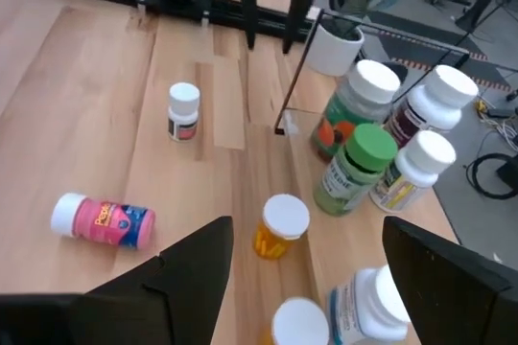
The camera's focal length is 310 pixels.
> Nudge the pink bottle at (110, 223) a little leftward in the picture: are the white cap at (286, 210) and the pink bottle at (110, 223) then further apart or closer together?
A) closer together B) further apart
B
> Would pushing the pink bottle at (110, 223) to the right, as seen from the camera, move it toward the green bottle at (363, 158)?
A) yes B) no
A
> If the goal is to get the green bottle at (363, 158) farther from the photo's vertical midline, should I tap its right or left side?
A) left B) right
A
